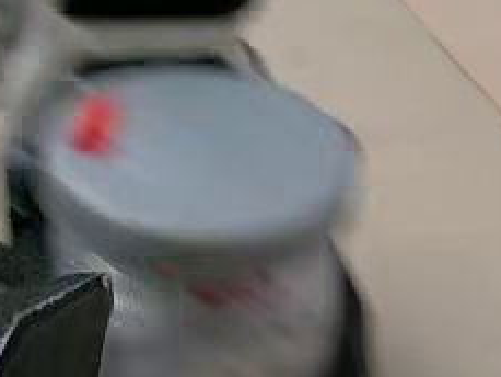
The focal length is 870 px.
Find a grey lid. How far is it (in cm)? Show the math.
Position in the image: (224, 172)
Edges: (44, 167), (355, 167)
Span in the image = 355 − 44 = 311 px
Actual span ≈ 4.7 cm
Distance from the camera = focal length × actual span ÷ span in the image = 870 × 4.7 ÷ 311 = 13.1 cm
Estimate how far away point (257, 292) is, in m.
0.124
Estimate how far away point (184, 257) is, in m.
0.117
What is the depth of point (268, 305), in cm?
12.6
